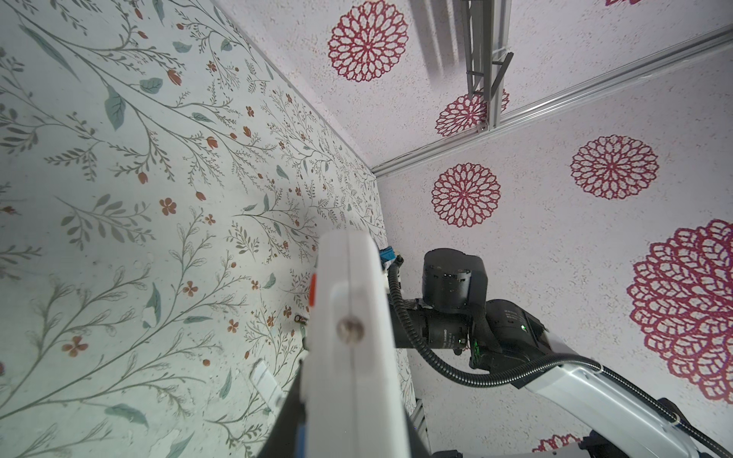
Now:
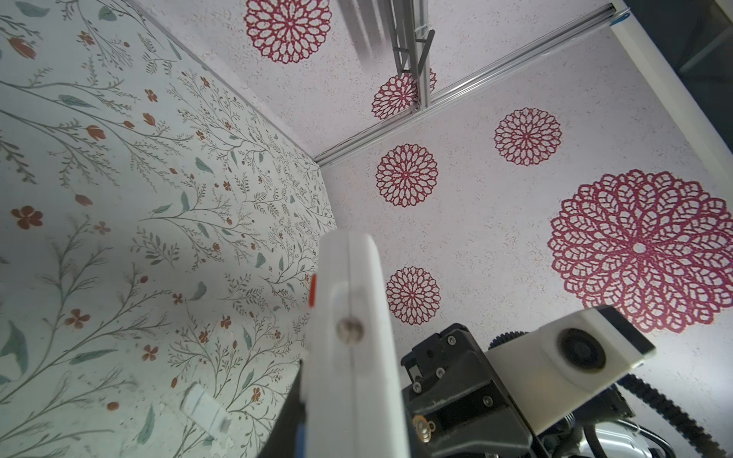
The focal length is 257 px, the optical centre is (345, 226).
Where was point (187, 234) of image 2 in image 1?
[265, 231]
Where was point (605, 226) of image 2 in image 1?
[708, 281]
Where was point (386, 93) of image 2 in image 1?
[452, 111]
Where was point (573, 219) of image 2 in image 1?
[664, 266]
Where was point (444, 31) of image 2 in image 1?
[524, 52]
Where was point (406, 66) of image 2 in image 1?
[477, 88]
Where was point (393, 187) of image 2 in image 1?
[449, 205]
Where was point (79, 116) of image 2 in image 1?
[203, 129]
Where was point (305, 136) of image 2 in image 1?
[367, 147]
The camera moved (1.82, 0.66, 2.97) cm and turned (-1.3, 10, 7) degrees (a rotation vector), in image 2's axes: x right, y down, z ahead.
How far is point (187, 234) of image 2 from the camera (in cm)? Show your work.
Match in image 1: (265, 231)
Lens distortion: small
Corrected for the turn = (265, 231) rotated by (1.3, -10, -7) degrees = (214, 239)
Parallax in x = 214 − 187 = 27 px
Pixels from centre = 214 − 345 = -131 px
Depth = (focal length × move right − pixels from centre × move ahead) / parallax = (257 × 1.82 − (-131) × 2.97) / 27 = (467.74 − (-389.07)) / 27 = 856.81 / 27 = 31.7 cm
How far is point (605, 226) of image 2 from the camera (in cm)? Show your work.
Match in image 1: (708, 281)
Lens distortion: small
Corrected for the turn = (708, 281) rotated by (1.3, -10, -7) degrees = (601, 232)
Parallax in y = 232 − 226 = 6 px, too small to triangulate
Estimated depth ≈ 65.9 cm
